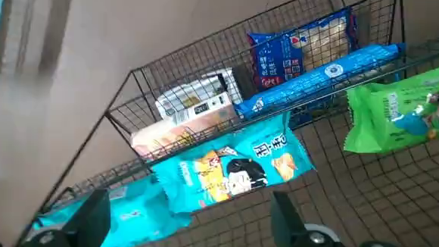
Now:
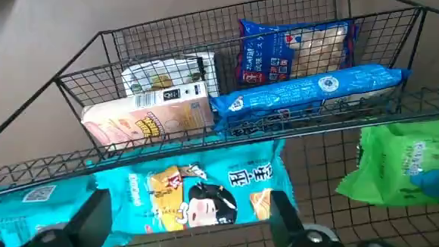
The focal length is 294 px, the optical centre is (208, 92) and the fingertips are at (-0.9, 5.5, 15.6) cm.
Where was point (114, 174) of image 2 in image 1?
[168, 165]
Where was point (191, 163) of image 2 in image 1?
[224, 145]
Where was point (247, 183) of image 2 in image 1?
[269, 153]
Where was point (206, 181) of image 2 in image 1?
[237, 156]
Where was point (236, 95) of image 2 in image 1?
[256, 98]
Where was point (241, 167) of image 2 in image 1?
[261, 141]
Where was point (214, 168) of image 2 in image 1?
[241, 146]
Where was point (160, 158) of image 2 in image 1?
[200, 145]
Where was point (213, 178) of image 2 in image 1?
[242, 154]
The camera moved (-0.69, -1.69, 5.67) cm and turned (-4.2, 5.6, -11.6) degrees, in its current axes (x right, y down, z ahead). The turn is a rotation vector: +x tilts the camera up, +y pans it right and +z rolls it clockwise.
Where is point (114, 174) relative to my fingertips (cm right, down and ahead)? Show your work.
Same point in image 1: (168, 165)
Lens distortion: small
Without the rotation = (168, 165) rotated by (4.2, -5.6, 11.6) degrees = (127, 131)
Disparity in y = 131 - 174 = -43 px
Pixels from centre = 131 - 92 = 39 px
Depth = (focal length × move down - pixels from centre × move ahead) / disparity = (294 × (-1.69) - 39 × 5.67) / (-43) = (-496.86 - 221.13) / (-43) = -717.99 / (-43) = 16.7 cm
Right of the camera = (x - centre x) × depth / focal length = (114 - 208) × 16.7 / 294 = -5.3 cm
Down from the camera = (y - centre y) × depth / focal length = (174 - 92) × 16.7 / 294 = 4.7 cm
Offset = (right, down, depth) - fingertips = (-5.3, 4.7, 16.7) - (-0.9, 5.5, 15.6) = (-4.4, -0.8, 1.1) cm
Would closing now pinch that exact spot? maybe
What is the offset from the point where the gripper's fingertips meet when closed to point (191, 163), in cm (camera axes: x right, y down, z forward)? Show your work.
Same point in image 1: (224, 145)
Lens distortion: small
Without the rotation = (224, 145) rotated by (4.2, -5.6, 11.6) degrees = (187, 122)
Disparity in y = 122 - 163 = -41 px
Pixels from centre = 122 - 92 = 30 px
Depth = (focal length × move down - pixels from centre × move ahead) / disparity = (294 × (-1.69) - 30 × 5.67) / (-41) = (-496.86 - 170.1) / (-41) = -666.96 / (-41) = 16.3 cm
Right of the camera = (x - centre x) × depth / focal length = (191 - 208) × 16.3 / 294 = -0.9 cm
Down from the camera = (y - centre y) × depth / focal length = (163 - 92) × 16.3 / 294 = 3.9 cm
Offset = (right, down, depth) - fingertips = (-0.9, 3.9, 16.3) - (-0.9, 5.5, 15.6) = (0.0, -1.6, 0.7) cm
Would closing now pinch that exact spot? maybe
